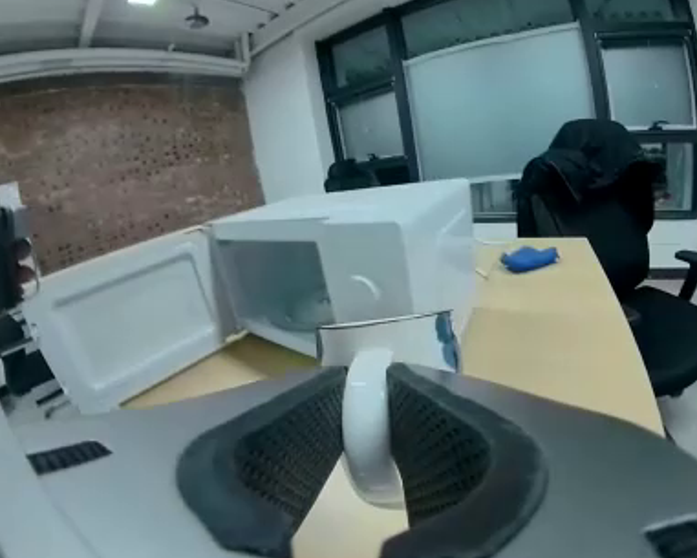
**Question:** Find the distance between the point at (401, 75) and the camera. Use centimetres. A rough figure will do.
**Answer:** 222

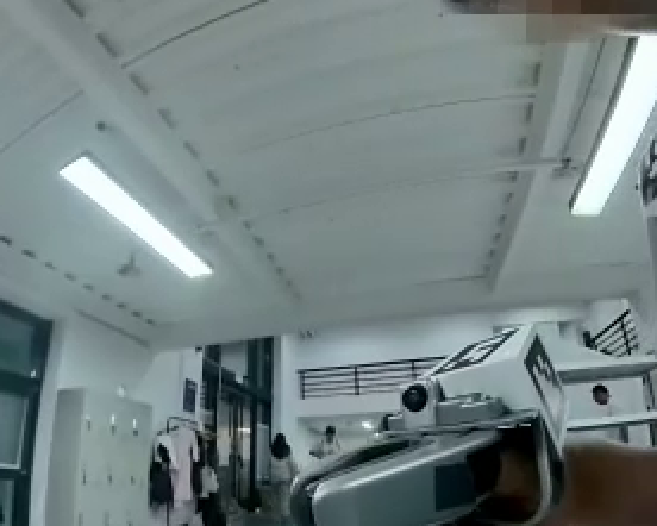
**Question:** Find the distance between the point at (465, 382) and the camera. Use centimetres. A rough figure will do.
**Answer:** 21

